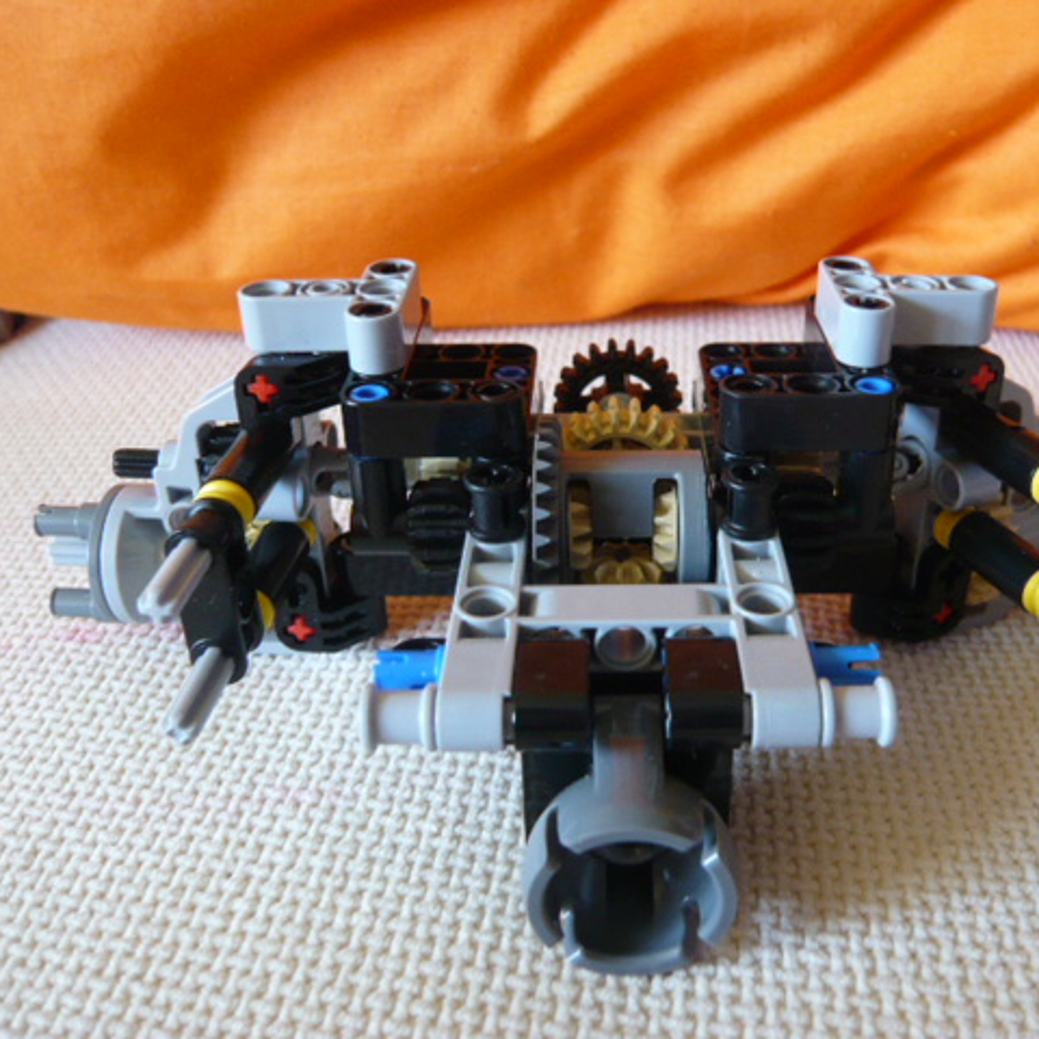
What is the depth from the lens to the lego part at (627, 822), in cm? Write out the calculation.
Opposite edges: (629, 698), (629, 975)
Real span across the view ≈ 3.0 cm
Apparent span = 975 − 698 = 277 px
Focal length ≈ 1120 px
Distance from the camera = focal length × real span / apparent span = 1120 × 3.0 / 277 = 12.1 cm
